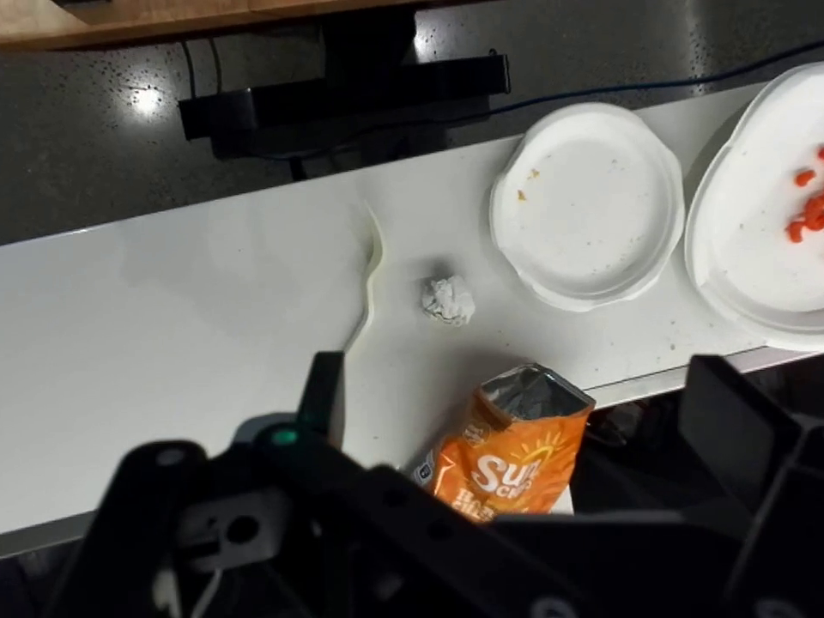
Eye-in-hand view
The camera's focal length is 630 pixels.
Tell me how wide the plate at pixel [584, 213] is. 14 centimeters wide.
